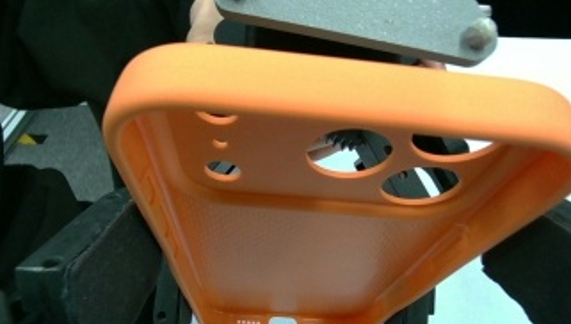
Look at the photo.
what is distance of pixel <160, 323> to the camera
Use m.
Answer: around 0.128m
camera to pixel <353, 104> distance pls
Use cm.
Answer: around 4.8cm
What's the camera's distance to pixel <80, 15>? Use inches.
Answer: around 10.5in
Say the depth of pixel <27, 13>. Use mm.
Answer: around 274mm
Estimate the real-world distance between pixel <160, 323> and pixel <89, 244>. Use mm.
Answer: around 75mm
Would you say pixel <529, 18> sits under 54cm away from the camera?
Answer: no
